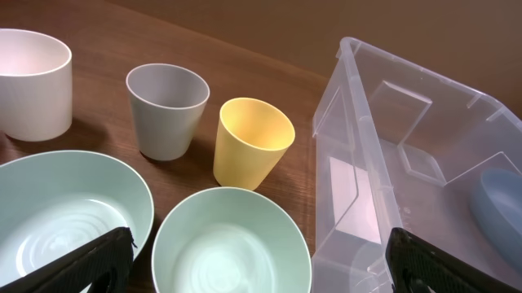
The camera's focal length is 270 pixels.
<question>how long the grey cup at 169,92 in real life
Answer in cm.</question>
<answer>10 cm</answer>
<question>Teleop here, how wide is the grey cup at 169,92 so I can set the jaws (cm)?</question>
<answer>7 cm</answer>
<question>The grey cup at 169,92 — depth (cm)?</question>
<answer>29 cm</answer>
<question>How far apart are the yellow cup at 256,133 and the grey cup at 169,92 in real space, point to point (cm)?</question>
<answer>11 cm</answer>
